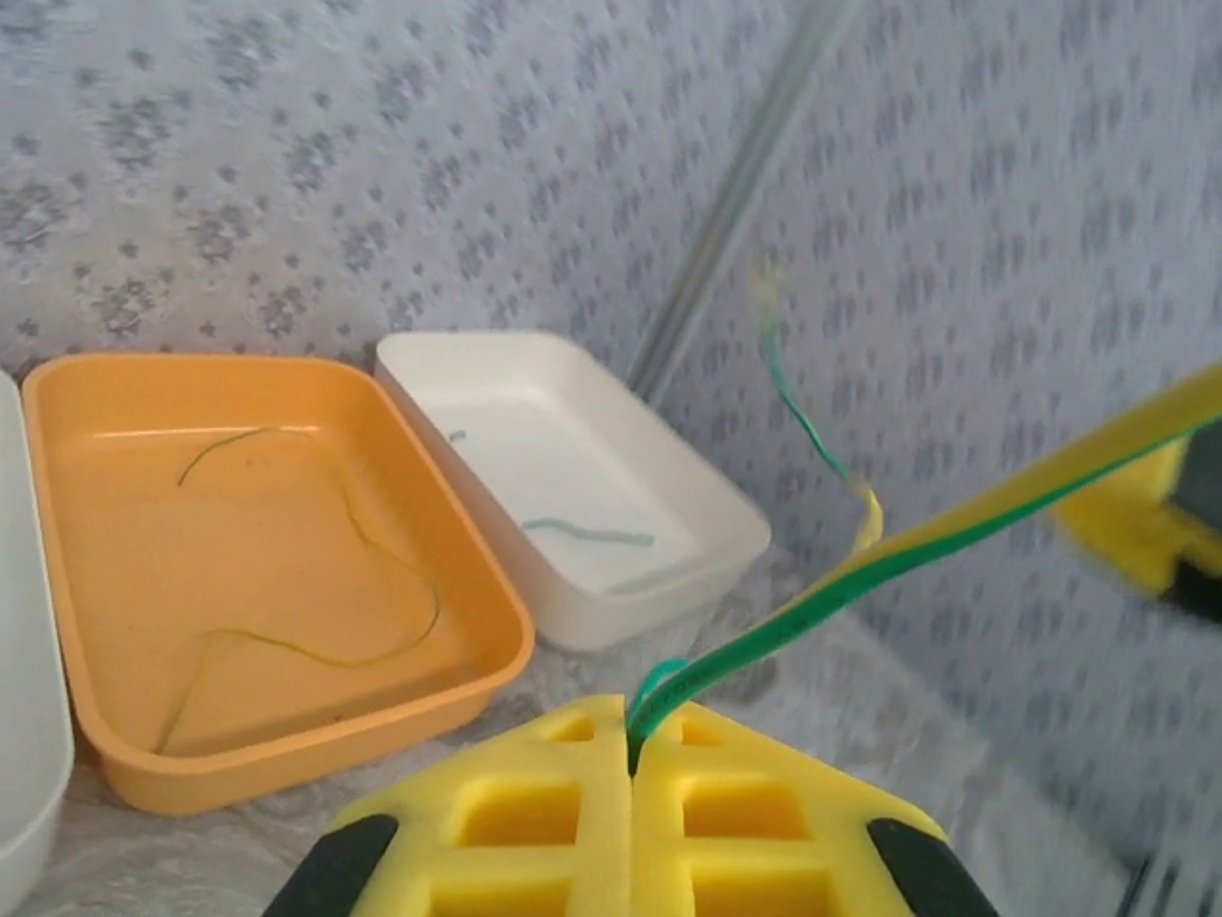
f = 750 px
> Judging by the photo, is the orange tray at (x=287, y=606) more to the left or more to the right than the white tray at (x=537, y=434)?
left
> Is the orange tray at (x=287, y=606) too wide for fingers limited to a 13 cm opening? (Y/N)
Y
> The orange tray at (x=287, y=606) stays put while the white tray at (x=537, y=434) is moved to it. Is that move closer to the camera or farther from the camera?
closer
